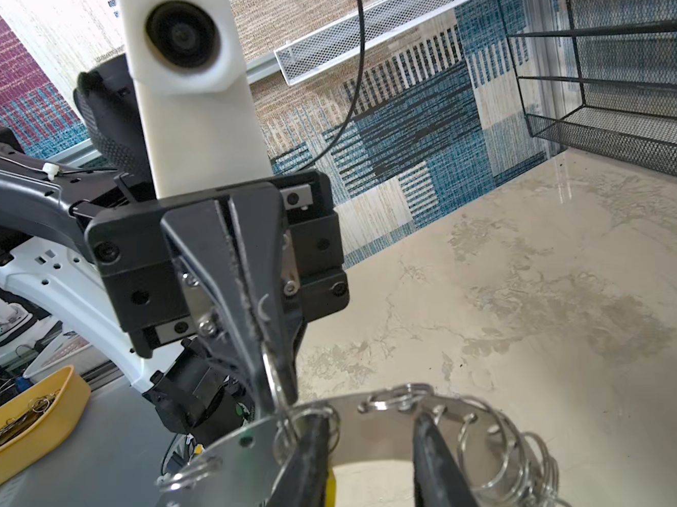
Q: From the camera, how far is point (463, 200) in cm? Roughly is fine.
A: Approx. 77 cm
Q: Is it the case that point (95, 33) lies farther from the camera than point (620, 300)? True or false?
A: True
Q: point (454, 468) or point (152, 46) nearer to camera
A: Point (454, 468)
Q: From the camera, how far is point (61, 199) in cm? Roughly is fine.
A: Approx. 29 cm
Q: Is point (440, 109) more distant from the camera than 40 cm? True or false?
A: True
